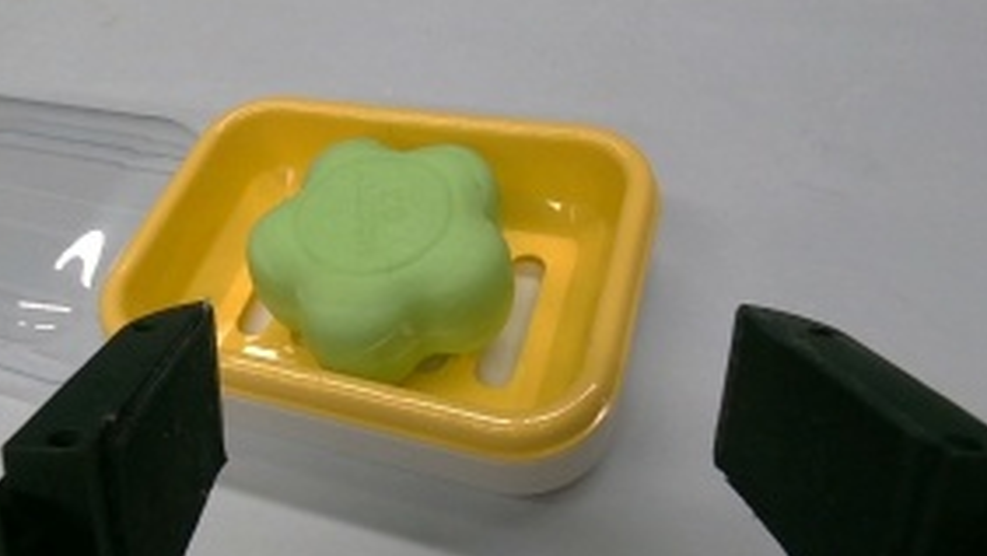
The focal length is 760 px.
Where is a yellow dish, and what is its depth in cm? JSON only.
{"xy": [512, 421], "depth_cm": 15.5}
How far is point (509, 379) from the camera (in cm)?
19.1
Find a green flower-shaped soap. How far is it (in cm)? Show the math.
Location: (376, 257)
Opposite edges: (257, 284), (497, 234)
Apparent size = sqrt((497 - 257)^2 + (284 - 234)^2) = 245 px
True size ≈ 5.8 cm
Depth = focal length * true size / apparent size = 760 * 5.8 / 245 = 18.0 cm
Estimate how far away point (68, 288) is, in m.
0.25
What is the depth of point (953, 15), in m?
0.25
